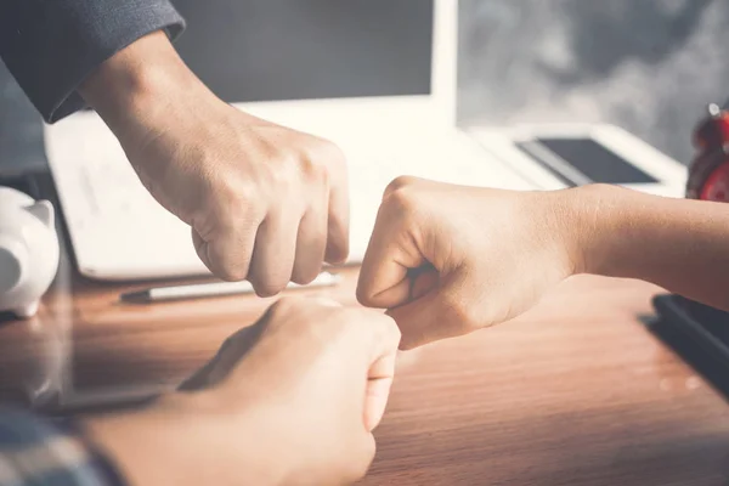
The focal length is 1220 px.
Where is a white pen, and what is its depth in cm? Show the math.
Pixel: (213, 289)
Endpoints: (120, 297), (339, 280)
Apparent size = sqrt((339 - 120)^2 + (297 - 280)^2) = 220 px
Real size: about 13.5 cm
Depth = focal length * real size / apparent size = 1220 * 13.5 / 220 = 74.9 cm
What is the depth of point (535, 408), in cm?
67.5
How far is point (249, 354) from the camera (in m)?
0.599
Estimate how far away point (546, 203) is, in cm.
71.8
